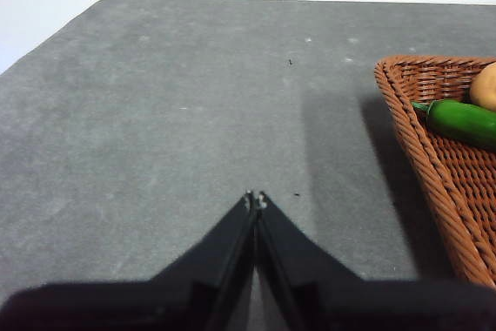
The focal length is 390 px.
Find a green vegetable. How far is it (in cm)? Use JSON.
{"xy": [470, 124], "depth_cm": 31.1}
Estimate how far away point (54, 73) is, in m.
0.47
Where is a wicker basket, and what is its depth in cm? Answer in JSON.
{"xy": [476, 189], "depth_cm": 28.5}
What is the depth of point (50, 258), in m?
0.25
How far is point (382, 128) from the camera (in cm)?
38.4
